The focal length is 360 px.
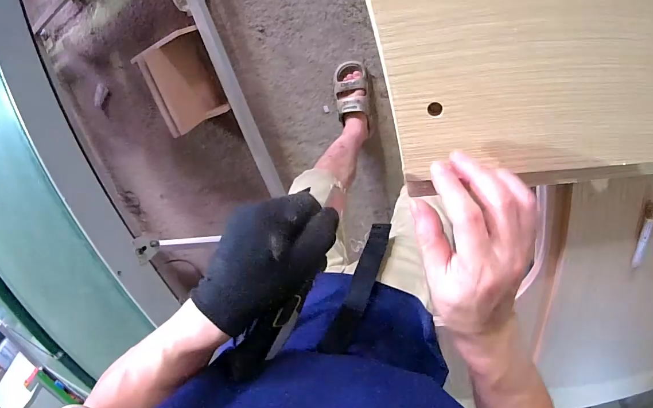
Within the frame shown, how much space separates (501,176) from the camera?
226 millimetres

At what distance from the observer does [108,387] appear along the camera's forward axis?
0.247 meters

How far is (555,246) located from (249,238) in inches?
13.24

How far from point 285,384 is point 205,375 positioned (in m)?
0.071

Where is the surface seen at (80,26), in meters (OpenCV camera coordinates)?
(-1.100, -0.789, 1.154)

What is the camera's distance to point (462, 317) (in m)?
0.240

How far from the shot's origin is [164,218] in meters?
1.728

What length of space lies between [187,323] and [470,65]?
11.42 inches

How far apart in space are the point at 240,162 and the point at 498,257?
1.295 meters

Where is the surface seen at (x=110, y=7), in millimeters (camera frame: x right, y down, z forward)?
(-882, -802, 1090)

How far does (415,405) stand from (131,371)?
0.247 metres

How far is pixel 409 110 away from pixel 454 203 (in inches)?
3.12

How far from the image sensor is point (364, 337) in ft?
1.337

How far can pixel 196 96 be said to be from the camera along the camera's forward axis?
3.480 ft

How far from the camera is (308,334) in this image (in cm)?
40.8

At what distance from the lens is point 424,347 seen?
0.419 metres

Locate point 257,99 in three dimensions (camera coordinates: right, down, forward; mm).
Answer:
(-252, -384, 1249)

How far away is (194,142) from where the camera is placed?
143.4cm
